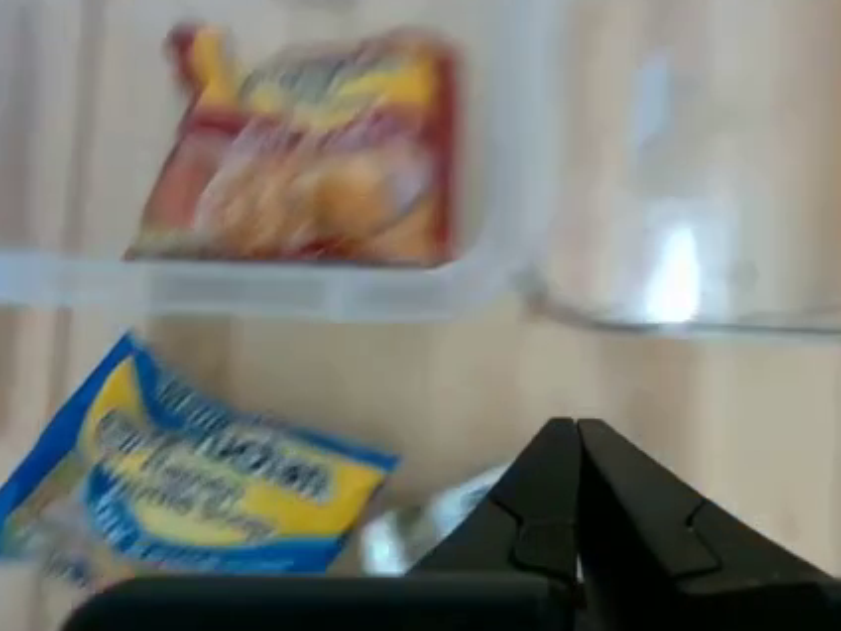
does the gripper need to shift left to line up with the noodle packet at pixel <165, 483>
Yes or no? Yes
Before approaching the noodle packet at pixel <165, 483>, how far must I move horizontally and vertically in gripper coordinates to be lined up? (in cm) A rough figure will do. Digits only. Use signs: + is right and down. -15, 8
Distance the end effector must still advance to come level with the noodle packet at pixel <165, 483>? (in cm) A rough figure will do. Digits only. 11
